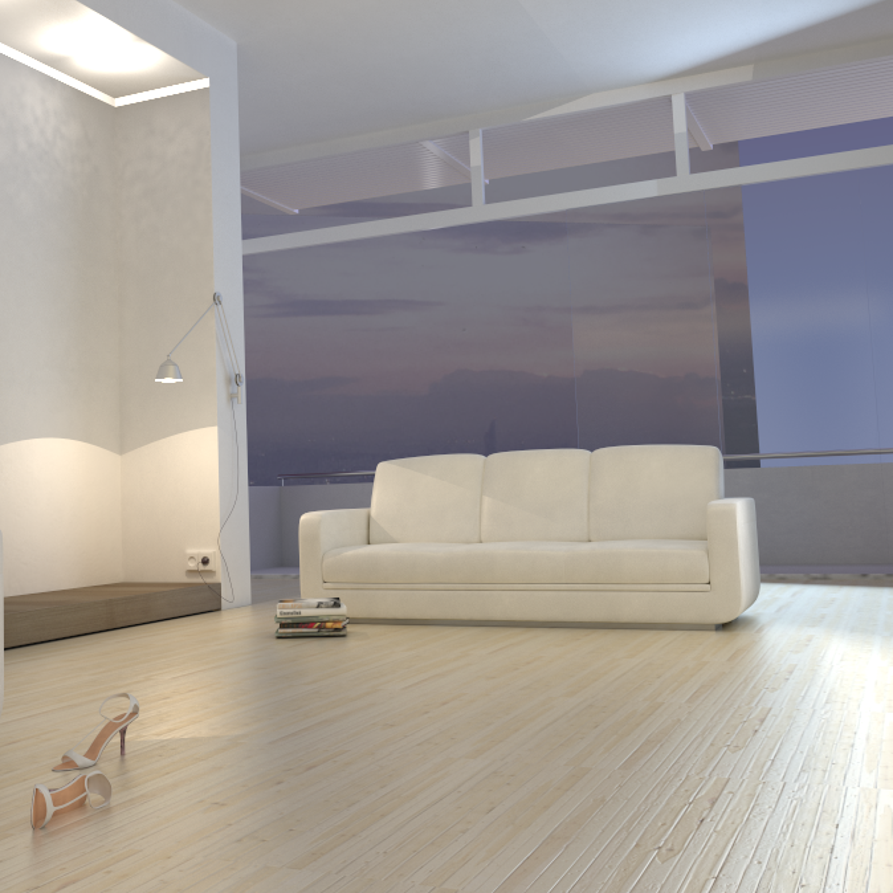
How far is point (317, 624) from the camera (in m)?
5.48
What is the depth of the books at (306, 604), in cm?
550.9
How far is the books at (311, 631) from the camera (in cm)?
549.5
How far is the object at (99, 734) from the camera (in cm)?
291.0
